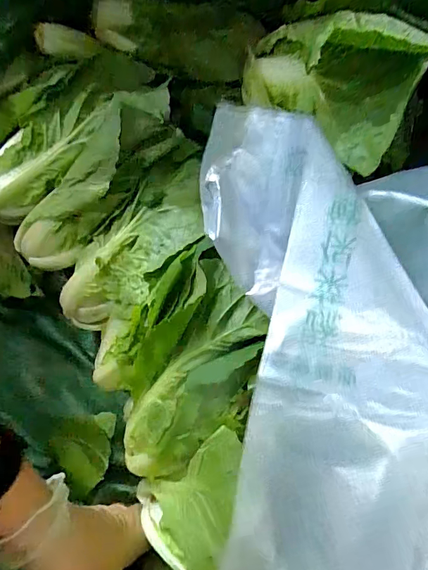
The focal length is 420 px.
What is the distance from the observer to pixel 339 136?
0.363 m

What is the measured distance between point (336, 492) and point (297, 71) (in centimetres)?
35.4

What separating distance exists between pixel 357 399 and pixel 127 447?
0.761 ft

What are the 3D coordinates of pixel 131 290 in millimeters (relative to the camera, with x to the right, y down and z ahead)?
(-77, 6, 397)

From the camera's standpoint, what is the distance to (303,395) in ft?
0.793

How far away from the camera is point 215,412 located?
12.83 inches

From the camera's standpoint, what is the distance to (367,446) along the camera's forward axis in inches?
9.40

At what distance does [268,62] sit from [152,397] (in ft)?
1.125

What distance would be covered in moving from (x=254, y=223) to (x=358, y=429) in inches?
6.27

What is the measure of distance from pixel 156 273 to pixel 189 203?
0.239ft

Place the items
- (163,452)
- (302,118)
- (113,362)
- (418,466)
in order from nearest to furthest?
(418,466) < (302,118) < (163,452) < (113,362)

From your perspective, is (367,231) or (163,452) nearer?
(367,231)

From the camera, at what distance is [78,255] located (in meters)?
0.426

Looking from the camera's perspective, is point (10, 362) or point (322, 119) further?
point (10, 362)

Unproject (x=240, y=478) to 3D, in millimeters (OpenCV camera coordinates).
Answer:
(16, 116, 252)

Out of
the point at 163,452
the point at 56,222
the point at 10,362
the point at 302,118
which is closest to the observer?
the point at 302,118

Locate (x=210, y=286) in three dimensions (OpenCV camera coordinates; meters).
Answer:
(-0.003, 0.001, 0.334)

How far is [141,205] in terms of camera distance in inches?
15.93

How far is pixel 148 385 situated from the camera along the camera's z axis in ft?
1.213

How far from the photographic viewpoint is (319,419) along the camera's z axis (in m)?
0.242

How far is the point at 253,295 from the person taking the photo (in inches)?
12.48

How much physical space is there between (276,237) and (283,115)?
8.6 cm
